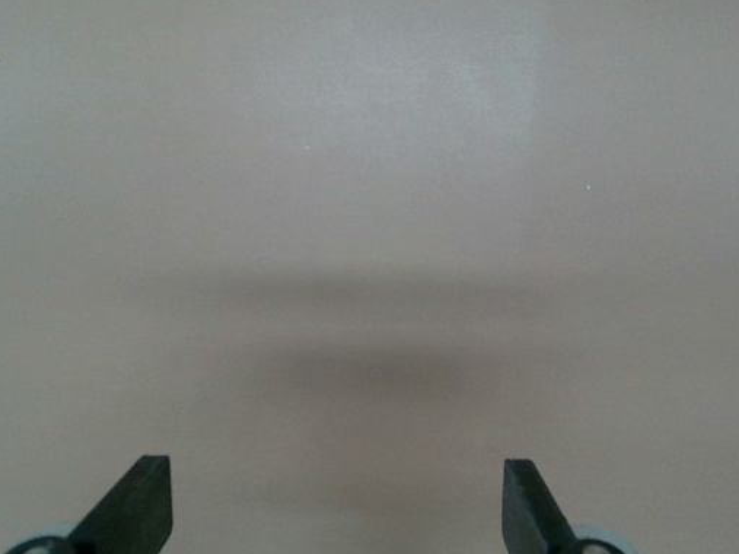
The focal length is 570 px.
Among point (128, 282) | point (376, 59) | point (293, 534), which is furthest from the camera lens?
point (293, 534)

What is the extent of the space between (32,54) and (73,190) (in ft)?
0.437

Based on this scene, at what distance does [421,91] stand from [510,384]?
1.002 ft

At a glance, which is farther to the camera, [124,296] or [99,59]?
[124,296]

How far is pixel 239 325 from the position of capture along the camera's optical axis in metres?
0.579

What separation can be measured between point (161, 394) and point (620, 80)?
0.553 metres

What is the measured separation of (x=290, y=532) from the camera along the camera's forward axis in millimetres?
621

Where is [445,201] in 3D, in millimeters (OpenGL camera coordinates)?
(74, 73, -547)

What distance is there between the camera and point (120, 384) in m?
0.596

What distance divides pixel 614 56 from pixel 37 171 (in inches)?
22.40

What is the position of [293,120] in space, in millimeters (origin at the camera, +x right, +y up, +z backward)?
(-73, 150, -537)

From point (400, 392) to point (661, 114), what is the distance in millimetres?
372

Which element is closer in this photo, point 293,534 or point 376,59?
point 376,59

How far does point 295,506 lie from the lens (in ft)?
2.017

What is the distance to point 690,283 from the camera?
554mm

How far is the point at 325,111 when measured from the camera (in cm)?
53.5

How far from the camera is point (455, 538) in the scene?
61.6 centimetres

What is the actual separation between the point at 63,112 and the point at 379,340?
38.3 cm

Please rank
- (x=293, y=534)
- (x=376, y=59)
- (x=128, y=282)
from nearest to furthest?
(x=376, y=59) < (x=128, y=282) < (x=293, y=534)

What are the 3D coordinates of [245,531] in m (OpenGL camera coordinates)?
(-0.135, -0.276, -0.622)

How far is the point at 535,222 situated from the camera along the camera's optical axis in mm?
548

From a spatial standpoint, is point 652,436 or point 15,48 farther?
point 652,436

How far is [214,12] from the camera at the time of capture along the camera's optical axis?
521mm
